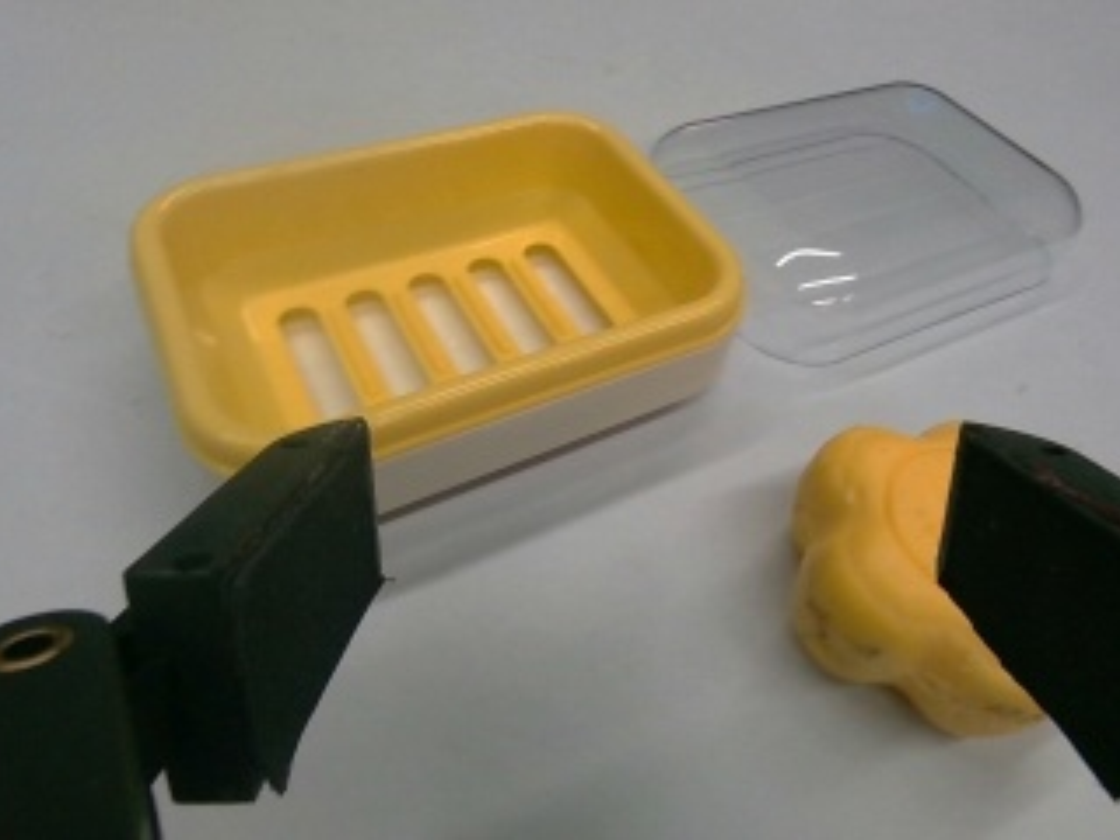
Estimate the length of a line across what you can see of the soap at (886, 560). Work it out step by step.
Physical span ≈ 6.1 cm
Edges: (847, 429), (936, 727)
Span in the image = √((936 − 847)² + (727 − 429)²) = 311 px
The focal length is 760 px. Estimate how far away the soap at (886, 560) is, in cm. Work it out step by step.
Distance = focal length × physical span ÷ span in the image = 760 × 6.1 ÷ 311 = 14.9 cm
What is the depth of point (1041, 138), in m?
0.317
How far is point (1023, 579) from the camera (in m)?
0.082
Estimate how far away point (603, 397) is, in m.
0.170
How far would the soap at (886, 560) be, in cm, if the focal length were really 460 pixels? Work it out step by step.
Distance = focal length × physical span ÷ span in the image = 460 × 6.1 ÷ 311 = 9.0 cm
